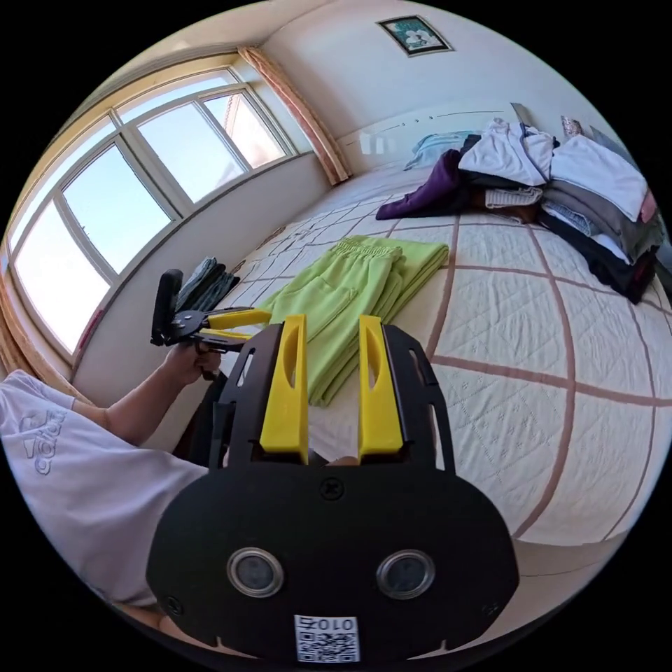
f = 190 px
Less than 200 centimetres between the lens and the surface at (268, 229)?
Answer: Yes
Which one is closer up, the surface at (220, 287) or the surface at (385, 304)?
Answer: The surface at (385, 304)
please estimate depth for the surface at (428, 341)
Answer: 24.5 centimetres
